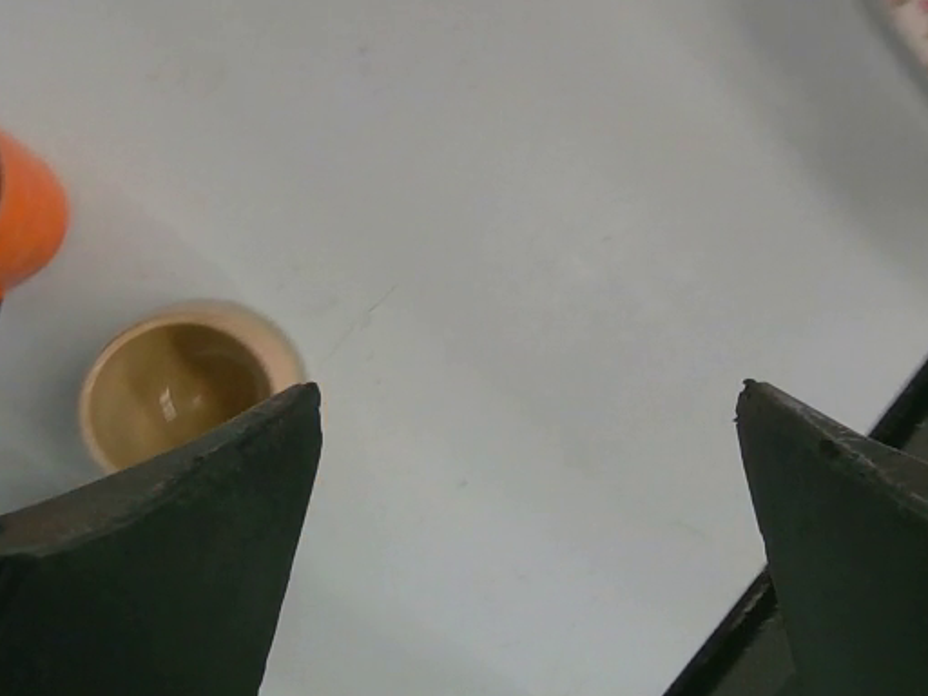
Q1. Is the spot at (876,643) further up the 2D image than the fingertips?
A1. No

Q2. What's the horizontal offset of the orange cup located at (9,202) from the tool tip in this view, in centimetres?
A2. Left 23.5 cm

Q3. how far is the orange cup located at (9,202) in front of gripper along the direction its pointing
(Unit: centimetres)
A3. Approx. 15.9 cm

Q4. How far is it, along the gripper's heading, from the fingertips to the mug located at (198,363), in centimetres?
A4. Approx. 15.0 cm

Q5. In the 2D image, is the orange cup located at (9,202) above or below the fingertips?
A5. Above

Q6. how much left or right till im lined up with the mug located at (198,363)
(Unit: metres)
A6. Left 0.187 m

